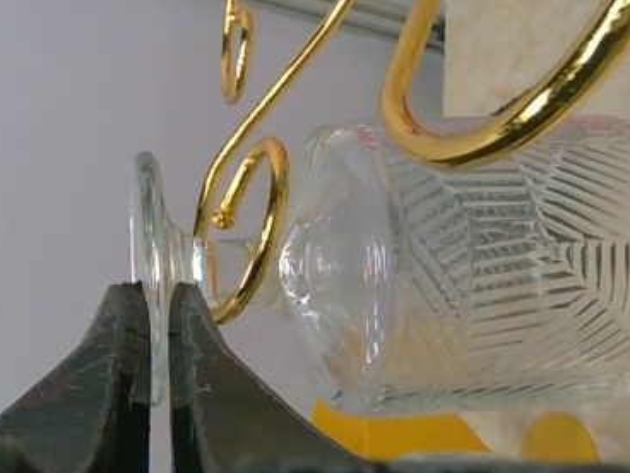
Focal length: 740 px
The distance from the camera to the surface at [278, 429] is 8.0 cm.
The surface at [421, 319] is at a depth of 14.5 cm.
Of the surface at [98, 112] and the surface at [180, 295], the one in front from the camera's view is the surface at [180, 295].
